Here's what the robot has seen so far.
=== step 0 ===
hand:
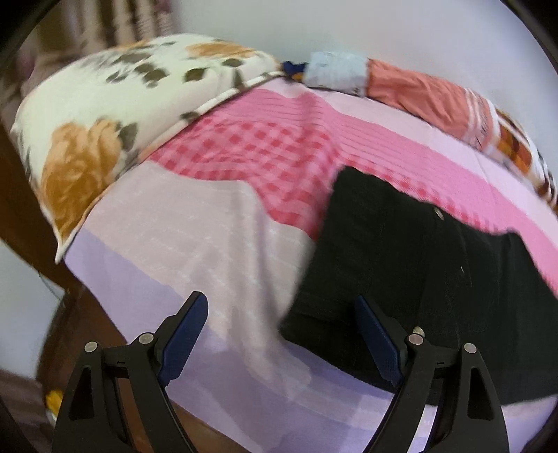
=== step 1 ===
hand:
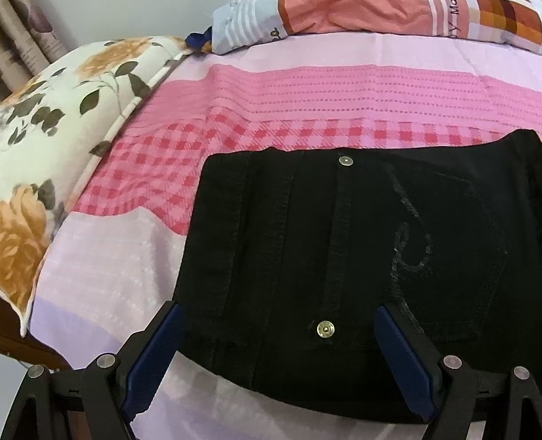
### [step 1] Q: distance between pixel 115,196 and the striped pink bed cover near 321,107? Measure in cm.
27.8

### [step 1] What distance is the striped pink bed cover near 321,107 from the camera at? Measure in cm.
29.0

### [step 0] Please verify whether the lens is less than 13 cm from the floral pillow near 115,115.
No.

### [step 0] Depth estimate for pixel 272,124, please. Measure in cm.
29.1

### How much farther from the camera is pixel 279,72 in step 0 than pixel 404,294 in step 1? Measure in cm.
28.9

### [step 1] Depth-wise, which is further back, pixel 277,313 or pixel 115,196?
pixel 115,196

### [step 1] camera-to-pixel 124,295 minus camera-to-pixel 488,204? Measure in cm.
6.1

